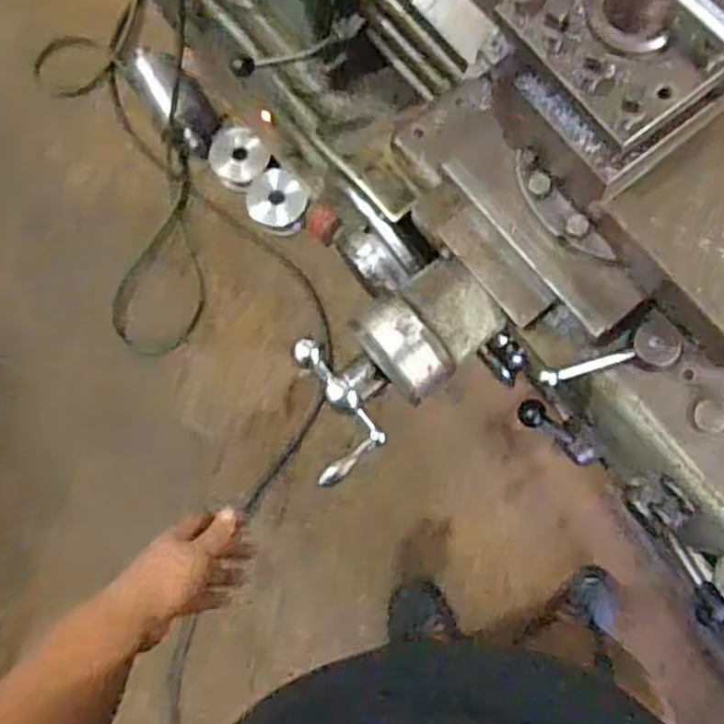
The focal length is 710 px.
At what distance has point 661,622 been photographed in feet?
4.282

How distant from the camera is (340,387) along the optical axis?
660 millimetres

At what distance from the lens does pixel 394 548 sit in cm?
138.6

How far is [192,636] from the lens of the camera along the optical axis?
137.4 cm

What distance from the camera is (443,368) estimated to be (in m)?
0.644

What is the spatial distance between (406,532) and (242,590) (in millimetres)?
313

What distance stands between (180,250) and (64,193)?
28.1 centimetres

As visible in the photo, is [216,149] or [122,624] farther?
[216,149]

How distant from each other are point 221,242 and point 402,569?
76.7 centimetres

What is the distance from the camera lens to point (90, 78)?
163.1cm

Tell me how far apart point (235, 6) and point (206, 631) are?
107.6cm

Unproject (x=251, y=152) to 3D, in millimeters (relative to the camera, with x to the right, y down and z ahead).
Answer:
(-215, -433, 1499)

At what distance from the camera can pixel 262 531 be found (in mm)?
1428

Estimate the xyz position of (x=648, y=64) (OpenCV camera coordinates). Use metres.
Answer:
(0.199, -0.207, 0.455)

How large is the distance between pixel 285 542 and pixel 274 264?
55.8 centimetres

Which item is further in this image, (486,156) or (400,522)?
(400,522)

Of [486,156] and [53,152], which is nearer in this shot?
[486,156]

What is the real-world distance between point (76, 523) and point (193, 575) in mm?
980

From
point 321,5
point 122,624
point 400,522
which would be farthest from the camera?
point 400,522

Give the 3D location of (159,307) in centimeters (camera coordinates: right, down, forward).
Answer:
(-39.9, -11.8, 155.4)

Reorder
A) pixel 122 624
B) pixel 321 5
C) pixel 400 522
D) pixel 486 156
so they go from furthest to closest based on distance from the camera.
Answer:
1. pixel 400 522
2. pixel 321 5
3. pixel 486 156
4. pixel 122 624

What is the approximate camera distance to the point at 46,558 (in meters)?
1.500

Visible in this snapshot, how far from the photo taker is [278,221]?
1534mm
